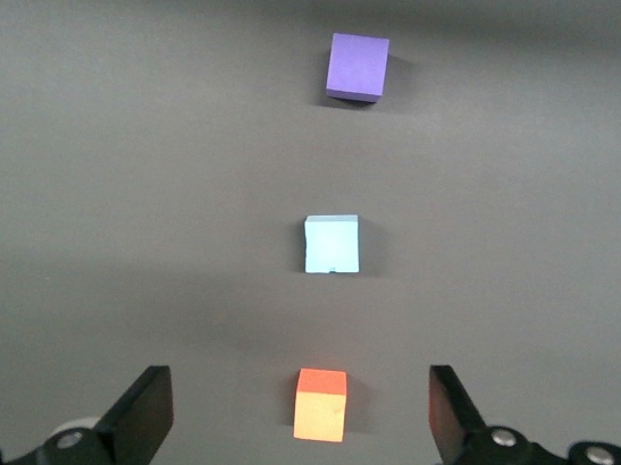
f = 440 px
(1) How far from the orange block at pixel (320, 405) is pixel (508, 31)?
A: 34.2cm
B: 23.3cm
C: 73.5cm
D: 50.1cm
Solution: D
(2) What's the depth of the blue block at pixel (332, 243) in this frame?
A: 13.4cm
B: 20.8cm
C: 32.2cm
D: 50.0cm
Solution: D
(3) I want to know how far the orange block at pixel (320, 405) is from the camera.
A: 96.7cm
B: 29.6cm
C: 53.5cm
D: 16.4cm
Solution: C
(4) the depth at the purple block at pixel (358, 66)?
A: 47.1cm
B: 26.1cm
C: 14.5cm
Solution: A
